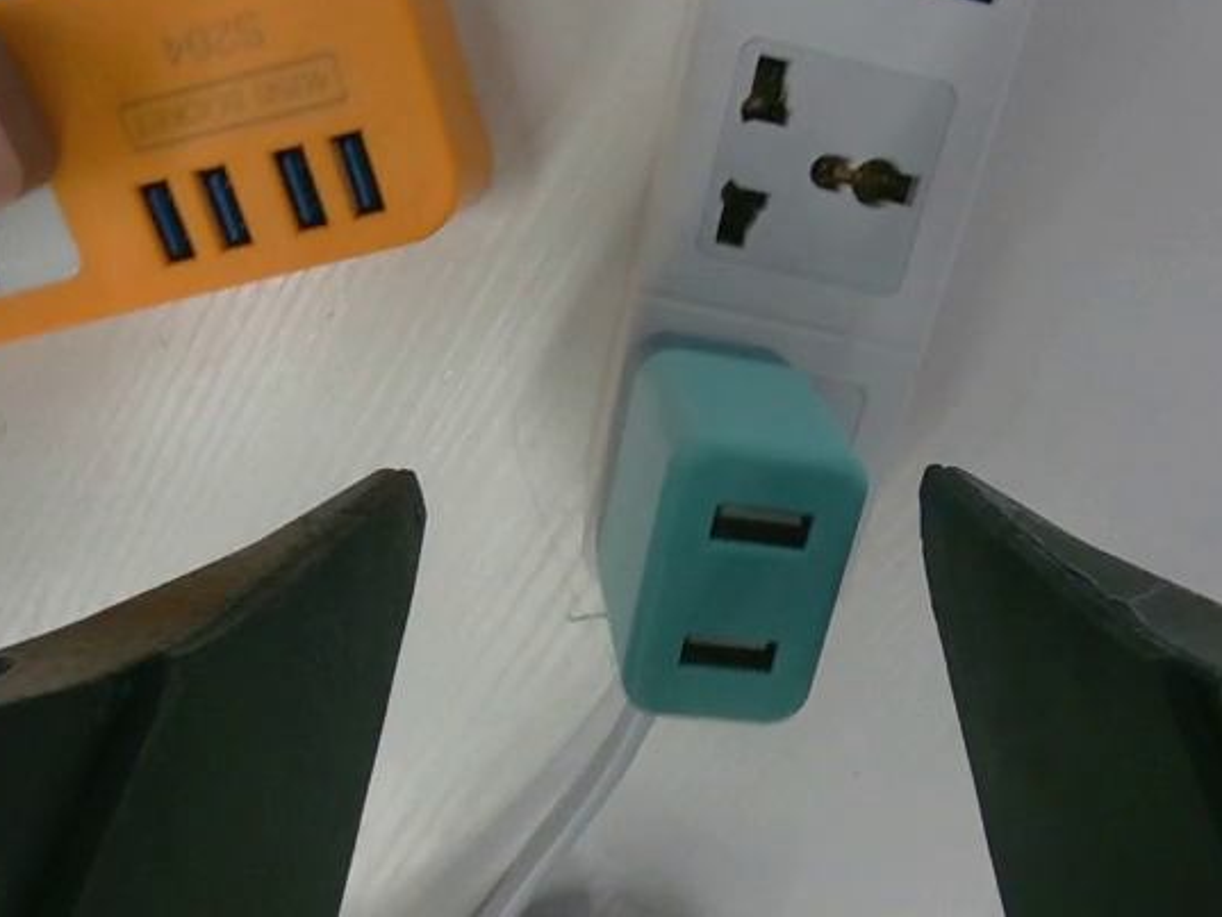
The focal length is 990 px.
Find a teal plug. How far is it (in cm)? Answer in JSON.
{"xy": [729, 531], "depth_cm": 12.1}
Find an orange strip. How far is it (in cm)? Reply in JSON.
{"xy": [171, 167], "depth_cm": 14.8}
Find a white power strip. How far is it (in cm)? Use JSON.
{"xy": [854, 98], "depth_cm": 14.9}
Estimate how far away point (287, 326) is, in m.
0.188
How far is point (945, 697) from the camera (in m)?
0.221
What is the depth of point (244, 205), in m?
0.150
